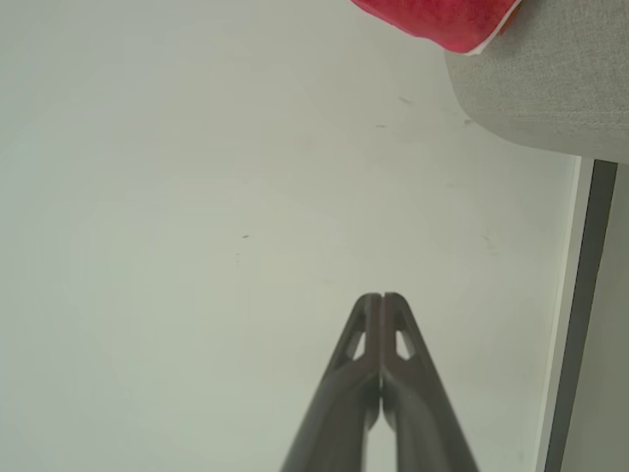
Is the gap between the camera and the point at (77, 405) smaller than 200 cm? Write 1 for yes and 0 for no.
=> 1
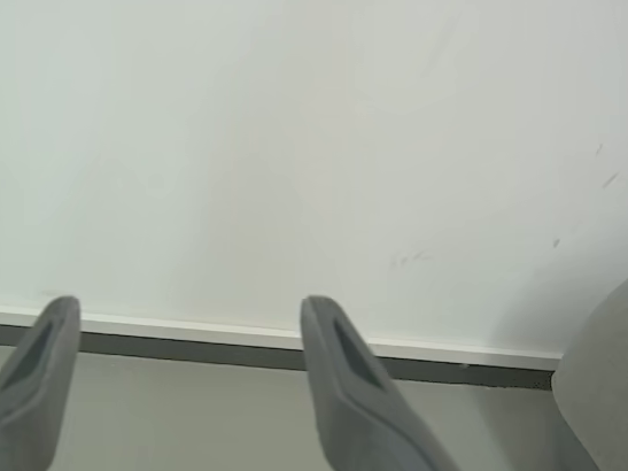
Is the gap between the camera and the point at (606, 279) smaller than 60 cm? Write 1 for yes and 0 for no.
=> 0
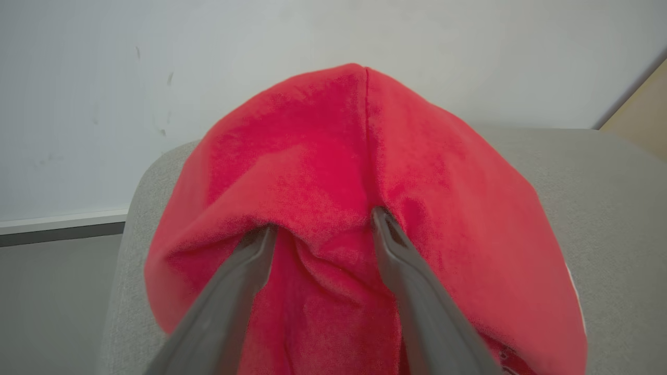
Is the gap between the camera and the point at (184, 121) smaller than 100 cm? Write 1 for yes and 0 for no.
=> 1
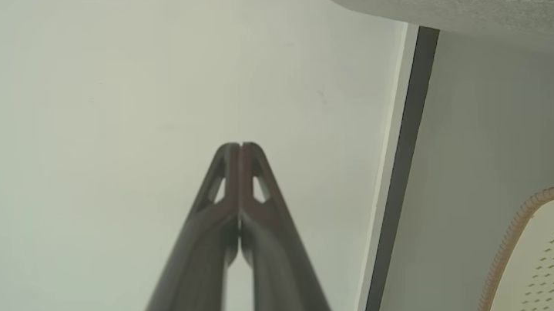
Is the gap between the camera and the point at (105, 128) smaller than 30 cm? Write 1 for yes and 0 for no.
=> 0
